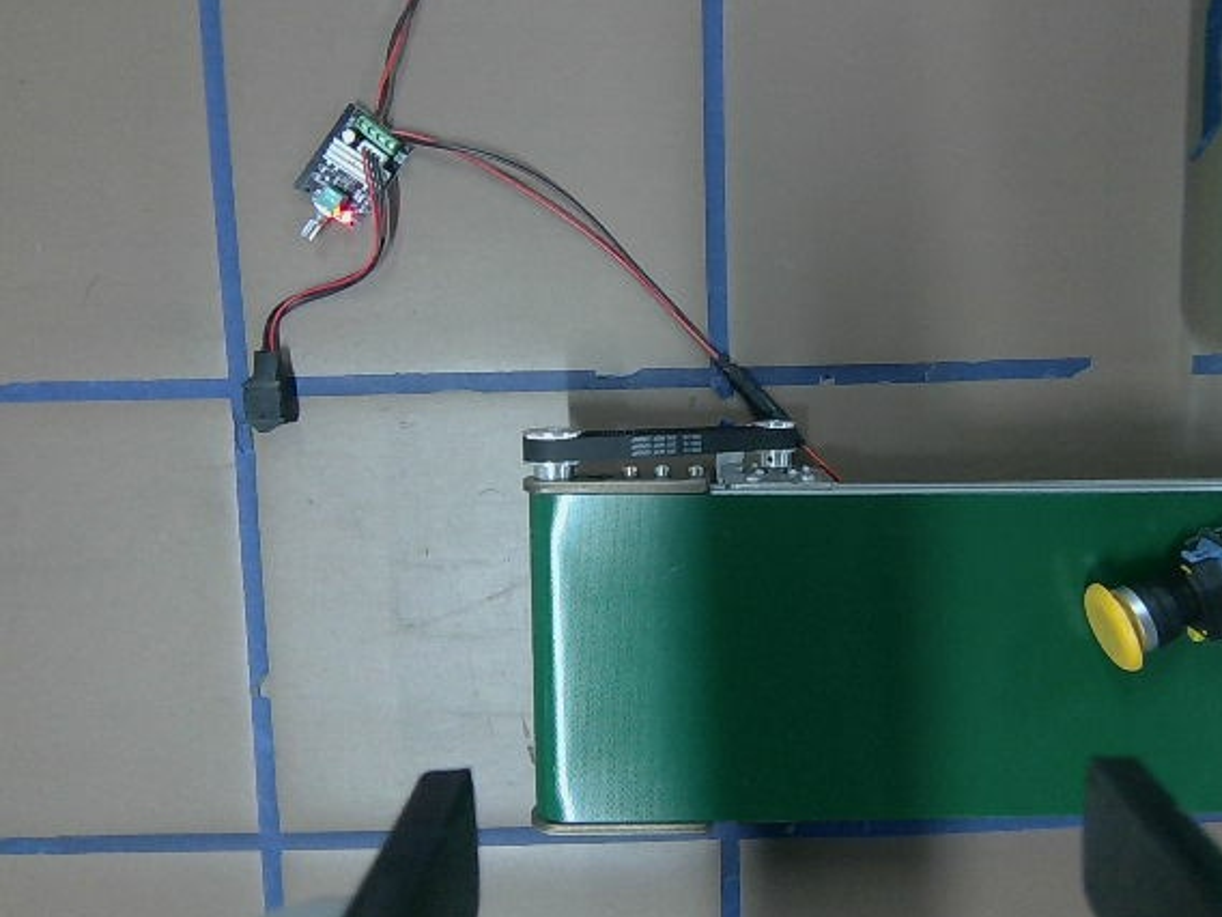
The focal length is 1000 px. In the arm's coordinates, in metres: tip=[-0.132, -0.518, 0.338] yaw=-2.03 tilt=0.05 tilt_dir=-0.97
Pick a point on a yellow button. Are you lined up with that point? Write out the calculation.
Yellow button: at (1111, 618)
Spot straight below the gripper: (713, 516)
Error right in the image ≈ 0.170 m
Error up in the image ≈ -0.046 m
Image right, in the arm's axes = (cos(yaw), sin(yaw)) = (cos(-2.03), sin(-2.03)) = (-0.443, -0.896)
Image up, in the arm's axes = (-sin(yaw), cos(yaw)) = (0.896, -0.443)
Move = error right * image right + error up * image up = 0.170 * (-0.443, -0.896) + (-0.046) * (0.896, -0.443) = (-0.117, -0.132) m
Target = tip + move = (-0.132, -0.518) + (-0.117, -0.132) = (-0.249, -0.650) m
Distance to move = sqrt((-0.117)^2 + (-0.132)^2) = 0.176 m
Lined up (within 0.02 m)? 0.176 >= 0.02, so no
